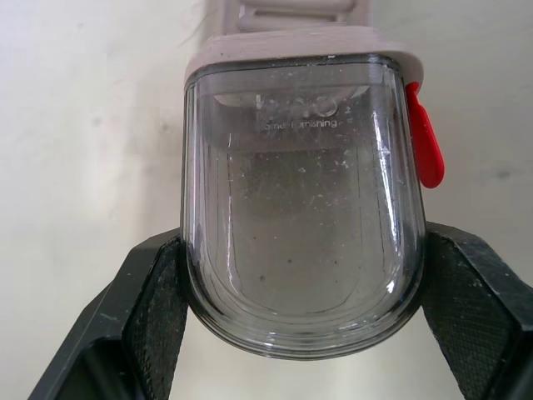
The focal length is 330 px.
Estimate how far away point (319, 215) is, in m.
0.086
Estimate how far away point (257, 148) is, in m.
0.089
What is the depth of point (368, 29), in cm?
9.3
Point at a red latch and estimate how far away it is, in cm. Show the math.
Location: (425, 146)
Opposite edges: (414, 83), (434, 186)
Size in pixels = sqrt((434 - 414)^2 + (186 - 83)^2) = 105 px
Real size: about 3.2 cm
Depth = focal length * real size / size in pixels = 330 * 3.2 / 105 = 10.1 cm
